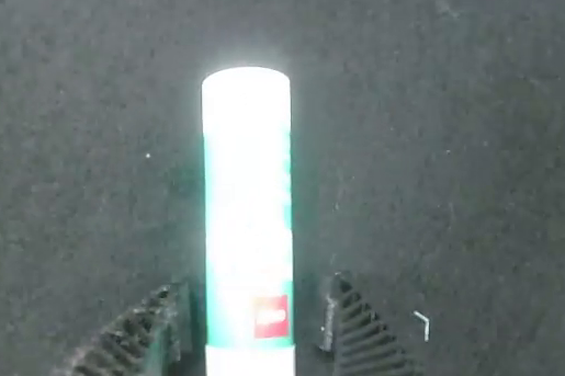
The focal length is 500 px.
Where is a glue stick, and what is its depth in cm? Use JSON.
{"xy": [248, 250], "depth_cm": 11.3}
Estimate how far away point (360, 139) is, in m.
0.132
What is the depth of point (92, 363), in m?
0.098
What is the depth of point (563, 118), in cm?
13.8
